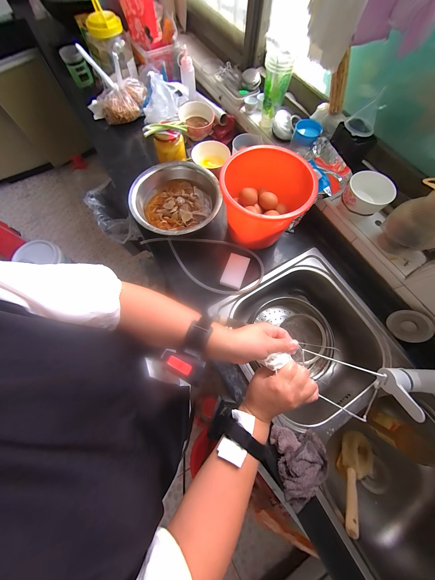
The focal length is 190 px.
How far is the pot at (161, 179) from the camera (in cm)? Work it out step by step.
Edge pixels: (128, 199), (222, 199)
Real size ≈ 29.4 cm
Apparent size = 222 − 128 = 94 px
Distance = focal length × real size ÷ apparent size = 190 × 29.4 ÷ 94 = 59.4 cm
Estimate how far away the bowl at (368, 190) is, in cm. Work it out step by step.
Edge pixels: (341, 194), (396, 193)
Real size ≈ 13.5 cm
Apparent size = √((396 − 341)² + (194 − 193)²) = 55 px
Distance = focal length × real size ÷ apparent size = 190 × 13.5 ÷ 55 = 46.6 cm
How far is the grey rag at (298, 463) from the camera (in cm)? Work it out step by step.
Edge pixels: (274, 424), (298, 512)
Real size ≈ 19.2 cm
Apparent size = √((298 − 274)² + (512 − 424)²) = 91 px
Distance = focal length × real size ÷ apparent size = 190 × 19.2 ÷ 91 = 40.1 cm
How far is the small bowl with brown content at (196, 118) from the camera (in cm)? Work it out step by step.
Edge pixels: (196, 100), (196, 142)
Real size ≈ 15.8 cm
Apparent size = 142 − 100 = 42 px
Distance = focal length × real size ÷ apparent size = 190 × 15.8 ÷ 42 = 71.5 cm
